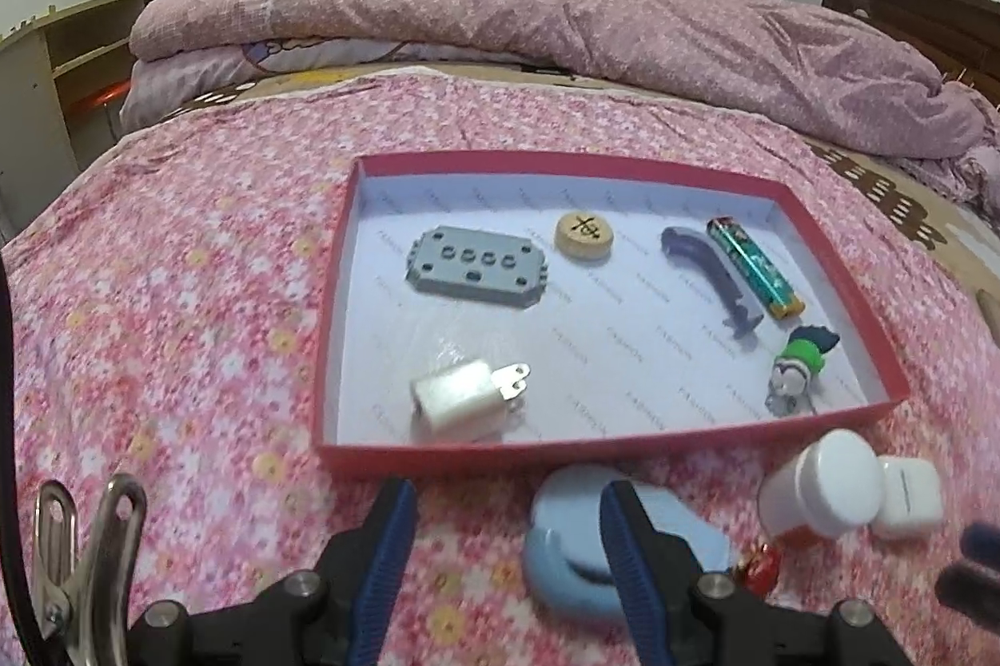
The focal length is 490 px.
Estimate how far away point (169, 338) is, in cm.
20.2
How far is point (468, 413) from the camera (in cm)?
17.0
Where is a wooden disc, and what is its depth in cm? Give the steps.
Position in the image: (585, 233)
Endpoints: (555, 232), (613, 242)
Size in the image = sqrt((613 - 555)^2 + (242 - 232)^2) = 59 px
Real size: about 3.1 cm
Distance = focal length * real size / size in the image = 490 * 3.1 / 59 = 25.7 cm
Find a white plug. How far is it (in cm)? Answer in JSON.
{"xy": [465, 407], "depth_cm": 17.1}
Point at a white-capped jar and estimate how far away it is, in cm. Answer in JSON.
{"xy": [829, 487], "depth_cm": 14.8}
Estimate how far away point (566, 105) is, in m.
0.457
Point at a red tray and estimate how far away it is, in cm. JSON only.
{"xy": [605, 455], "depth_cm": 17.5}
